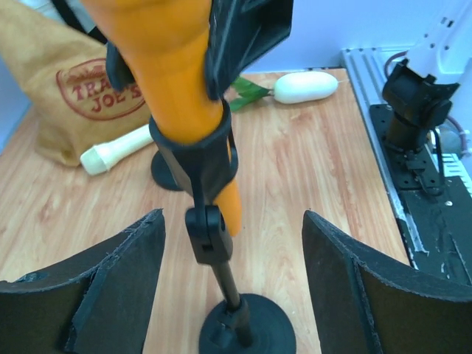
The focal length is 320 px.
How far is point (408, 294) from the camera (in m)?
0.060
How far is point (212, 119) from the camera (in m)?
0.148
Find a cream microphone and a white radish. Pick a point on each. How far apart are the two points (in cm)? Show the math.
Cream microphone: at (100, 158), depth ≈ 53.7 cm
White radish: at (302, 86), depth ≈ 61.6 cm
Difference in the image plane ≈ 38.5 cm
Depth difference = 61.6 - 53.7 = 7.9 cm
Straight-line distance = √(difference in the image plane² + depth difference²) = √(38.5² + 7.9²) = 39.3 cm
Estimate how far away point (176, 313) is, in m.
0.408
